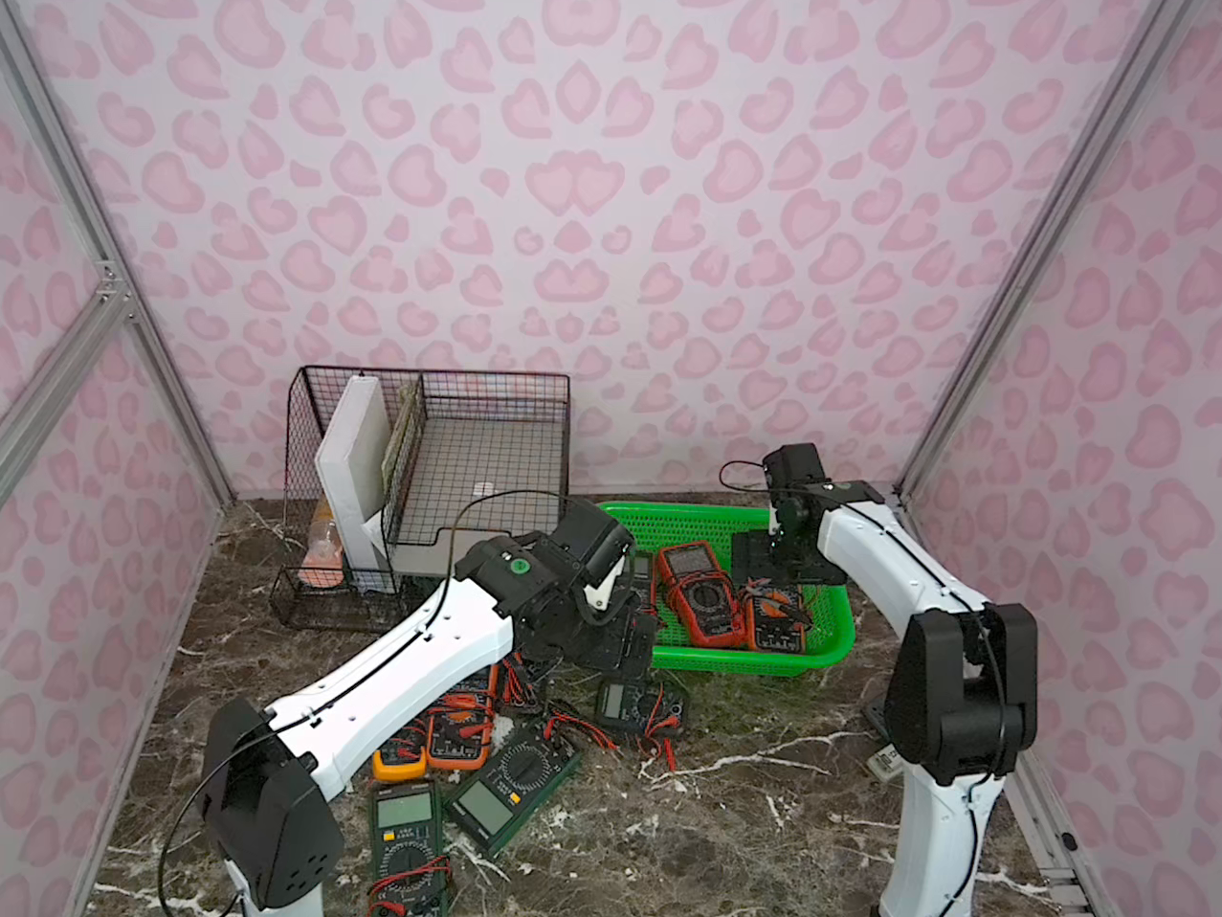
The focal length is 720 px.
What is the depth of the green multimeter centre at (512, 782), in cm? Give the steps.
Opposite edges: (474, 832), (551, 733)
Physical span: about 15.0 cm
Span in pixels = sqrt((551 - 474)^2 + (832 - 733)^2) = 125 px
Distance = focal length * physical span / span in pixels = 720 * 15.0 / 125 = 86.4 cm
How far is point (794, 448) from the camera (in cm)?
82.2
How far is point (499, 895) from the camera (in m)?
0.824
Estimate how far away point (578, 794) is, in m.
0.899
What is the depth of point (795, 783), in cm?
90.3
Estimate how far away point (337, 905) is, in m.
0.818
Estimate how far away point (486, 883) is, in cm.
83.4
